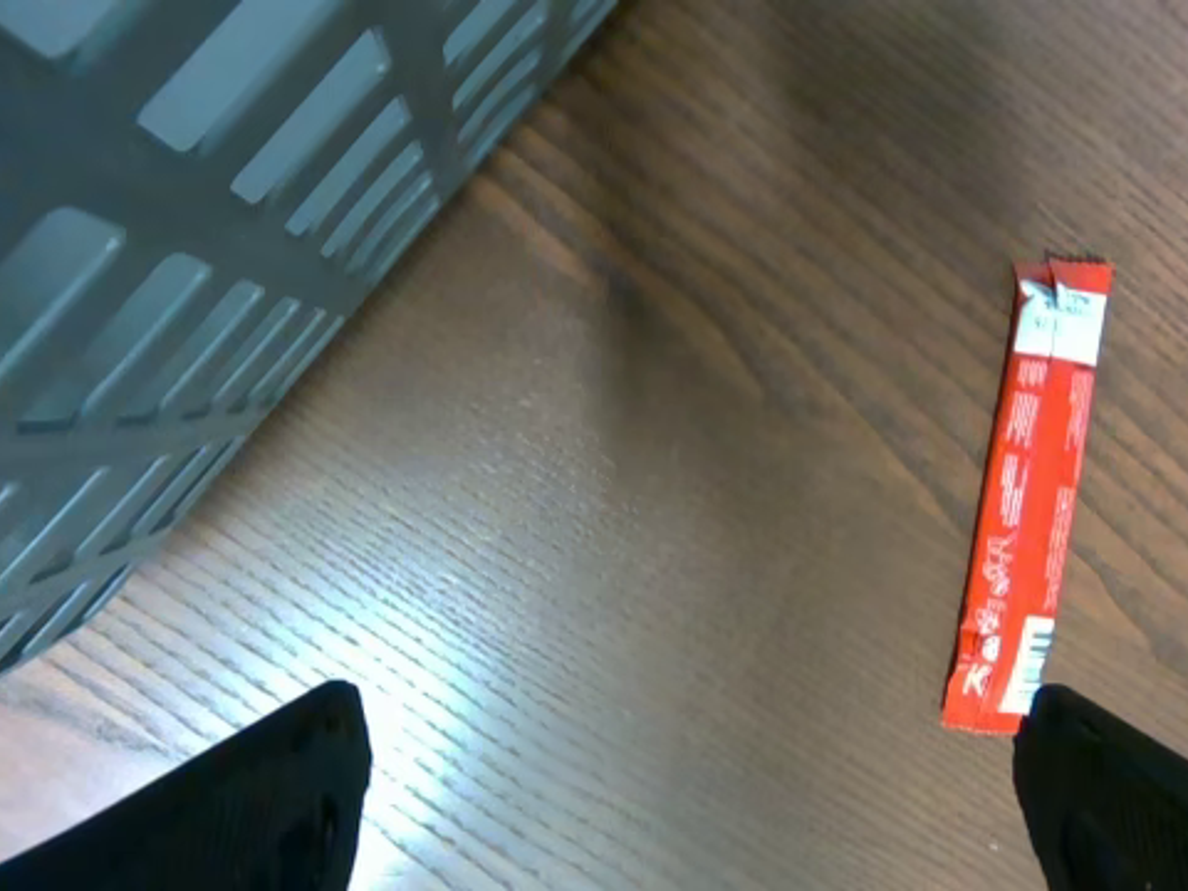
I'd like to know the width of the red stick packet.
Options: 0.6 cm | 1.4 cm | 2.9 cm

2.9 cm

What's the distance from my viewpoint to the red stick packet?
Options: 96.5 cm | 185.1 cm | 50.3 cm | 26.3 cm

26.3 cm

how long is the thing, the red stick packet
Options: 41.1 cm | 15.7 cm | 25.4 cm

15.7 cm

